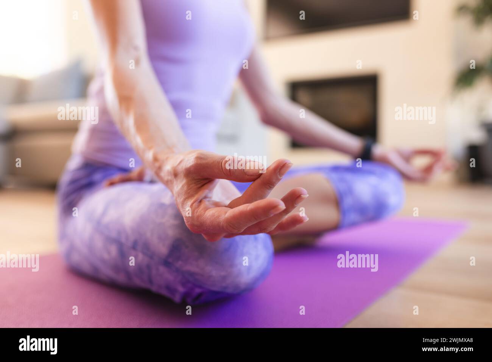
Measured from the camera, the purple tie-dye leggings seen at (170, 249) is 123 centimetres away.
